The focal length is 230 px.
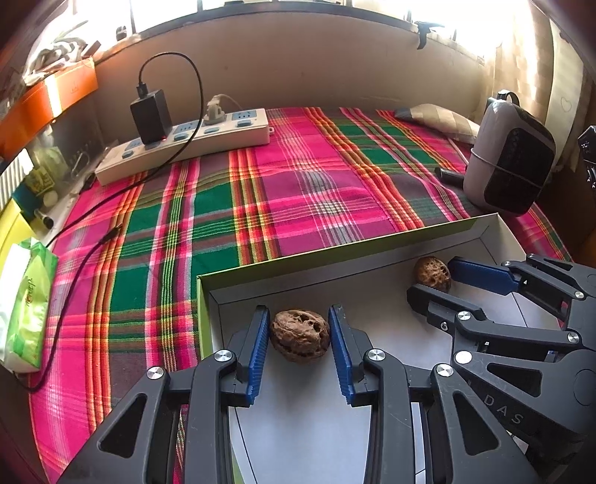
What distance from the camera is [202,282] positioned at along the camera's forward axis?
0.367ft

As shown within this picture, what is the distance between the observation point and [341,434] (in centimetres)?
9.3

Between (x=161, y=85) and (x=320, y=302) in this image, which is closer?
(x=320, y=302)

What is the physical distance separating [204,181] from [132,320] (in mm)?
149

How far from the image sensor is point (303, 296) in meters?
0.141

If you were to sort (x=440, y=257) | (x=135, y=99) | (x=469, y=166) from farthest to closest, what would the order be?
(x=135, y=99)
(x=469, y=166)
(x=440, y=257)

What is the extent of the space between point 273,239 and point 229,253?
0.112 feet

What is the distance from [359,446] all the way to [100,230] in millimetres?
289

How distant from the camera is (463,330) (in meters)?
0.079

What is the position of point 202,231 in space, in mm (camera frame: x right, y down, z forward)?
(-76, -18, 173)

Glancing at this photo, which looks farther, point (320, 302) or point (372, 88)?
point (372, 88)

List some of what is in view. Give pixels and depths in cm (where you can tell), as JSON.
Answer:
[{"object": "plaid cloth", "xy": [298, 194], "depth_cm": 20.0}, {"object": "white box", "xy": [495, 238]}]

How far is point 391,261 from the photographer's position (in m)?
0.149

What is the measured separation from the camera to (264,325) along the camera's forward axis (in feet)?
0.333

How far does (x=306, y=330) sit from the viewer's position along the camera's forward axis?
0.097 metres

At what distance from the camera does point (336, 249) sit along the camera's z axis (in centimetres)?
12.4

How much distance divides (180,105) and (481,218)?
0.492 m

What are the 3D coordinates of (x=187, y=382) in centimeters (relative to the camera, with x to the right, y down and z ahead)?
(-3.9, 4.6, 6.6)
